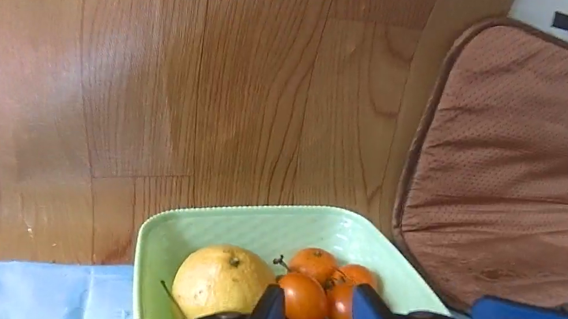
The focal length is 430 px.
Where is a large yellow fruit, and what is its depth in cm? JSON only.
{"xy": [220, 278], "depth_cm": 23.2}
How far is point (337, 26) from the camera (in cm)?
31.2
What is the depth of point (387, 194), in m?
0.425
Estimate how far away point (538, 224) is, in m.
0.467
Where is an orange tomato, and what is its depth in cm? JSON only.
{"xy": [303, 297], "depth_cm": 24.1}
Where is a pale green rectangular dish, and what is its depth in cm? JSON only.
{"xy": [272, 232], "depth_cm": 32.9}
